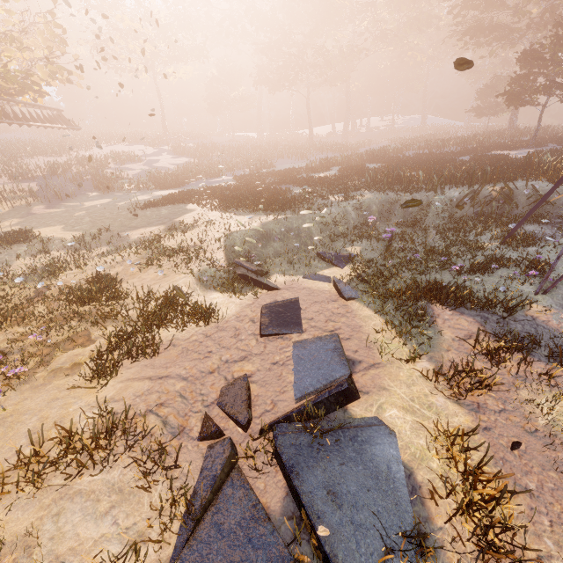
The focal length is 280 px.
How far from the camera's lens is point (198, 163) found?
126ft

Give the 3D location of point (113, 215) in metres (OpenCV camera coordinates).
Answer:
(-10.75, -4.18, 17.97)

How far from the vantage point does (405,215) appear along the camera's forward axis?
13523 millimetres

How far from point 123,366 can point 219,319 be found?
2506mm

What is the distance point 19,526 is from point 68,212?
2270 cm

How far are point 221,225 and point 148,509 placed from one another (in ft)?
35.9

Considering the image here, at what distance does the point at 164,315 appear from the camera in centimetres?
756

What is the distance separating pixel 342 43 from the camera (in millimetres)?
54344

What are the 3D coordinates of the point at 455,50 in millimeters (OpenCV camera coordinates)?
(33830, -44963, 54812)

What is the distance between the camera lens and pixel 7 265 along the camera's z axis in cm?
1140

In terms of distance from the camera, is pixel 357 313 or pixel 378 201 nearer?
pixel 357 313

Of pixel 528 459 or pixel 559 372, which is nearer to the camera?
pixel 528 459

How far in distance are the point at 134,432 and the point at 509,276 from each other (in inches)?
384

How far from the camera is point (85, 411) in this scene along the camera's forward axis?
5.07 meters

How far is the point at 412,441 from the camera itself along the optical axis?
4.29m

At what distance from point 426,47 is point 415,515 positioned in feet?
275

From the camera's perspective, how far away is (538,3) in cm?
2956

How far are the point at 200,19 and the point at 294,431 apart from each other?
63.6 metres

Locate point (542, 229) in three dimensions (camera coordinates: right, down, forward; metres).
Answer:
(10.30, -2.07, 11.12)

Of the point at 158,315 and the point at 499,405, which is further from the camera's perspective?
the point at 158,315

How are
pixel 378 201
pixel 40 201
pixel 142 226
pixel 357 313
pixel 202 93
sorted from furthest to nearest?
pixel 202 93 → pixel 40 201 → pixel 142 226 → pixel 378 201 → pixel 357 313

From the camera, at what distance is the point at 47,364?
20.8 feet

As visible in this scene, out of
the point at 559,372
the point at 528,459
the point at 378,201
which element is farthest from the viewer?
the point at 378,201
